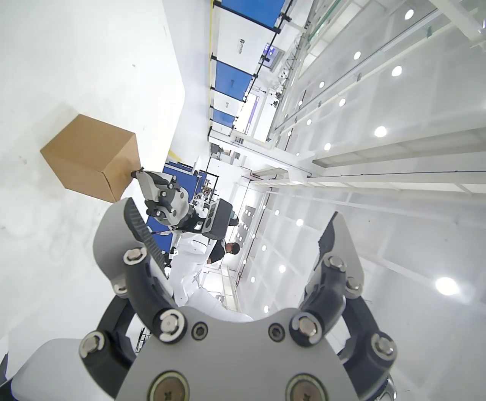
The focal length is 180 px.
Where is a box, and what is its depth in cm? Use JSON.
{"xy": [91, 155], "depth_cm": 22.3}
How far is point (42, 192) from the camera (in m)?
0.224
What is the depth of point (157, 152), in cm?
62.6
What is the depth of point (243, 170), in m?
7.050
